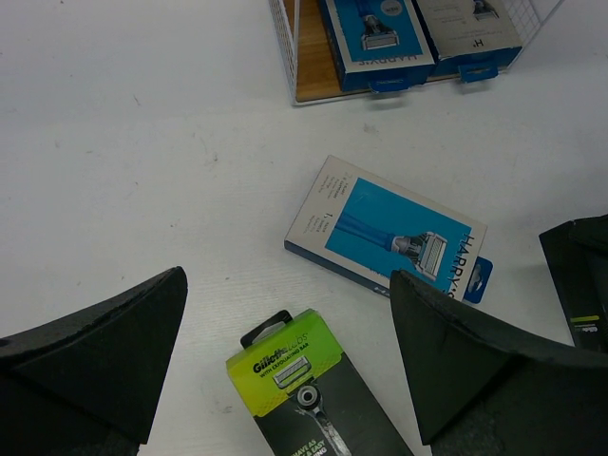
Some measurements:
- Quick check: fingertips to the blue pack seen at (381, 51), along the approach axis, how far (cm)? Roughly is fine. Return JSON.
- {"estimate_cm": 37}
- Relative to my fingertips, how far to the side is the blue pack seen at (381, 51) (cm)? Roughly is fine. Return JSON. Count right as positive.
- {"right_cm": 10}
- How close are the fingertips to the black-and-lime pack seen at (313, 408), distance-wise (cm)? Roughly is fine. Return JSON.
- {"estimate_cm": 22}
